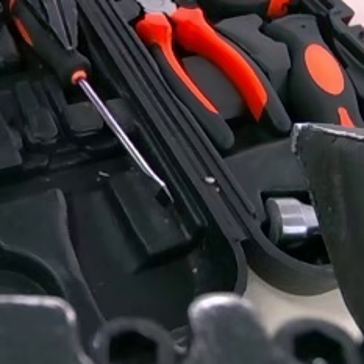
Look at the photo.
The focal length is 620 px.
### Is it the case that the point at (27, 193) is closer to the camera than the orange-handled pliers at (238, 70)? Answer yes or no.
Yes

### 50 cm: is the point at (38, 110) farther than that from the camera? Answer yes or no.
No

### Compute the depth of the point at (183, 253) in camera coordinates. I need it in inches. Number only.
10.9

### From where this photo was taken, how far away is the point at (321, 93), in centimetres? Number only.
33.2

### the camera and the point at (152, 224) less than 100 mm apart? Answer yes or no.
No

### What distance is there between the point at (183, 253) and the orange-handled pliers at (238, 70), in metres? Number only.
0.112

